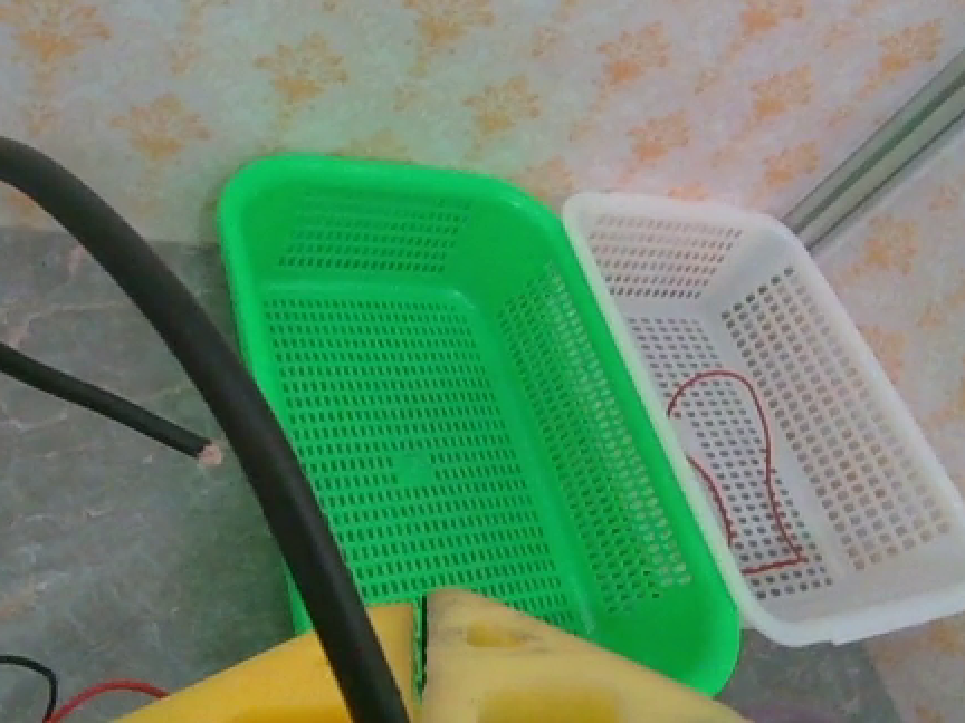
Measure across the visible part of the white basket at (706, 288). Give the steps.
True span ≈ 35.2 cm
Opposite edges: (685, 203), (889, 629)
Apparent span = √((889 − 685)² + (629 − 203)²) = 472 px
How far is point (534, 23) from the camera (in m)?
0.55
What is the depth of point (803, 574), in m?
0.68
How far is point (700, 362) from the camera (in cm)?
77.5
